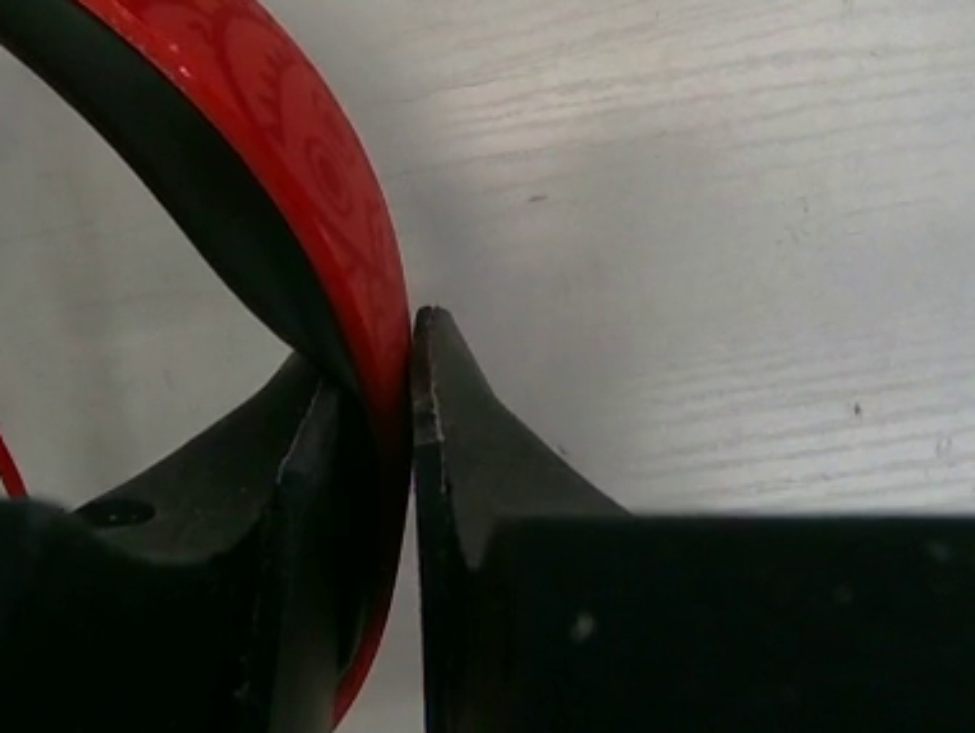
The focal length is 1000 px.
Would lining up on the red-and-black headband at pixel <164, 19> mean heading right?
no
